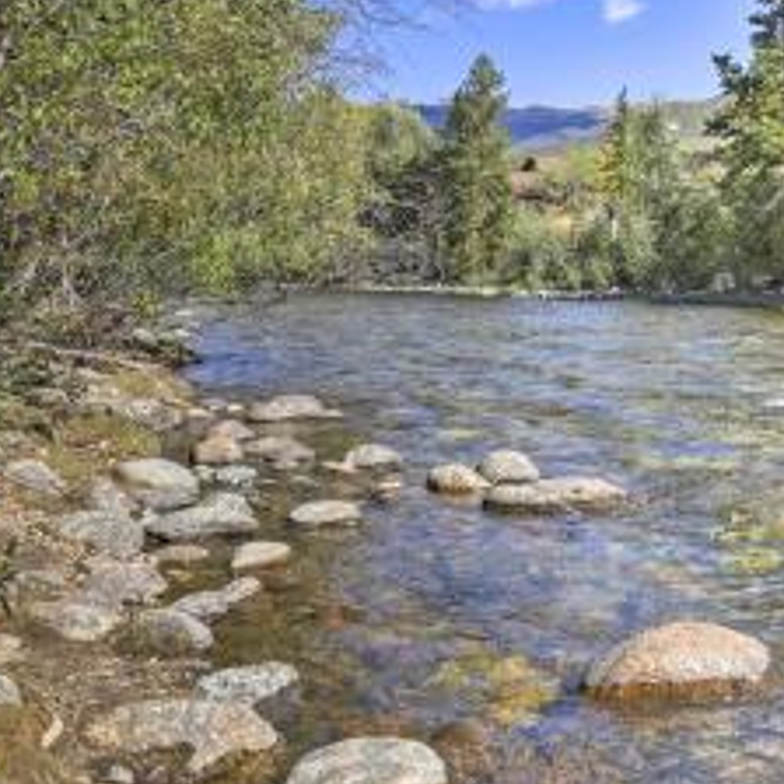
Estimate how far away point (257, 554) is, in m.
8.78
